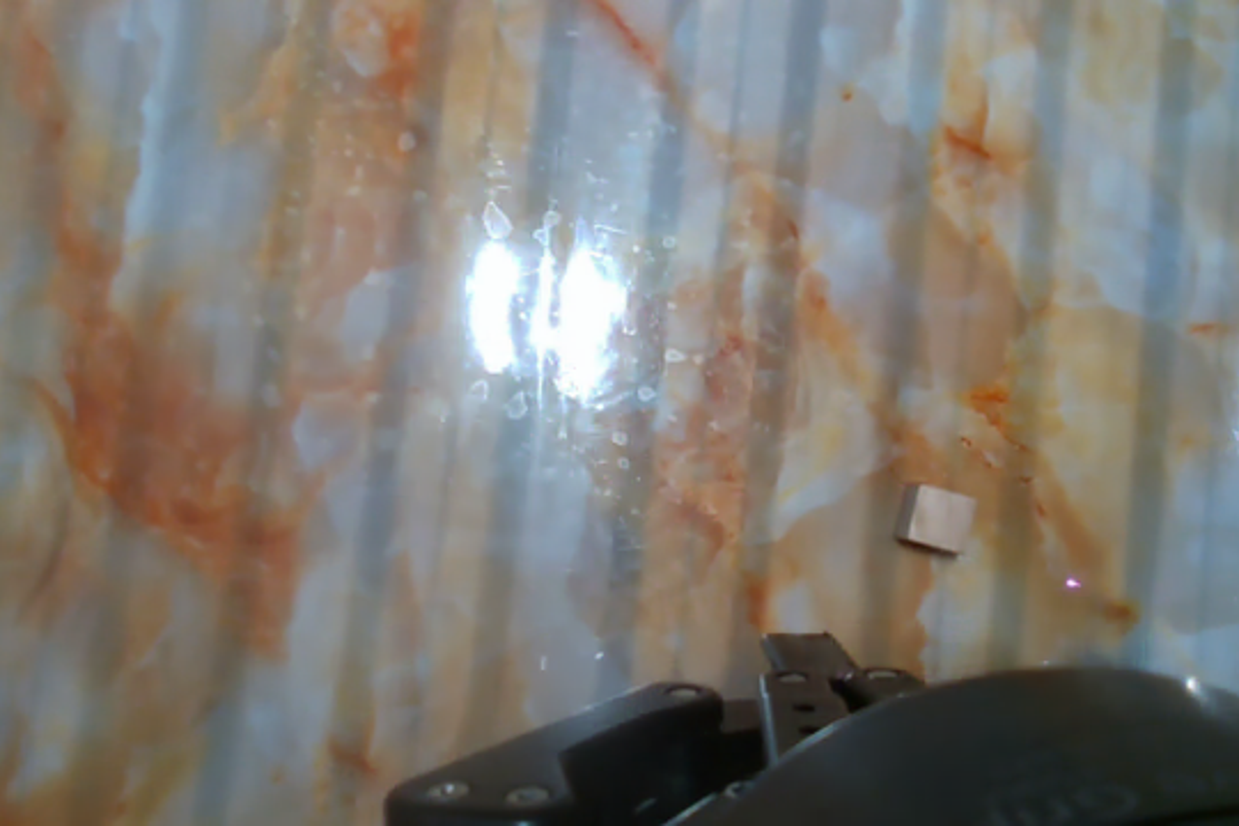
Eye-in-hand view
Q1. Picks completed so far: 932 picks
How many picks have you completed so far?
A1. 932 picks

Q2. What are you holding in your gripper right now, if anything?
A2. Nothing

Q3. how wide the small block near (934, 521) is in centimetres?
A3. 2.3cm

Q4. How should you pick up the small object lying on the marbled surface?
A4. Grip it gently by two opposite sides

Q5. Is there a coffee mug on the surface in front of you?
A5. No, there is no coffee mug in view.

